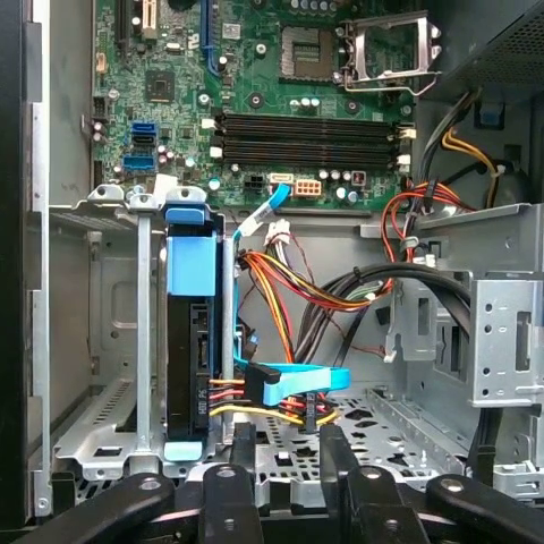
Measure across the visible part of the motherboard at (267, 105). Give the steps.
True size ≈ 24.9 cm
Endpoints: (93, 105), (414, 105)
Apparent size = 414 − 93 = 321 px
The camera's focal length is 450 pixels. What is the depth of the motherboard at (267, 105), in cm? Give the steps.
Depth = focal length × true size ÷ apparent size = 450 × 24.9 ÷ 321 = 34.9 cm
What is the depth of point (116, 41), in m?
0.33
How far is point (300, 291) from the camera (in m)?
0.29
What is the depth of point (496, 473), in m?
0.21
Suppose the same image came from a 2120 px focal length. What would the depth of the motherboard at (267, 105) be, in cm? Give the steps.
Depth = focal length × true size ÷ apparent size = 2120 × 24.9 ÷ 321 = 164.4 cm
